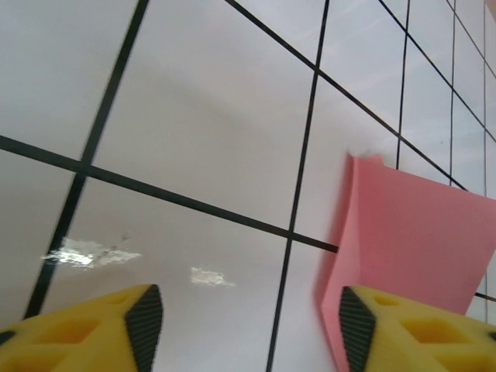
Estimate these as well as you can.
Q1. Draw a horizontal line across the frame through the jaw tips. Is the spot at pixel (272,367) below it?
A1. Yes.

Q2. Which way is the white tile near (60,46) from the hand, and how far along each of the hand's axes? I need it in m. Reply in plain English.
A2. 0.064 m left, 0.070 m up and 0.043 m forward from the fingertips.

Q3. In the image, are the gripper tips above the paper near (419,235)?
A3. No.

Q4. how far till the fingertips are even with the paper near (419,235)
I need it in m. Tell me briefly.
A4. Roughly 0.088 m.

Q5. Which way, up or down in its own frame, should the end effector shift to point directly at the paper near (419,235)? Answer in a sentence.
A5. In gripper coordinates, pointing straight at the paper near (419,235) requires the gripper to move down.

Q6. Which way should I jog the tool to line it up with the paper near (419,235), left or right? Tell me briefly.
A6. Right!

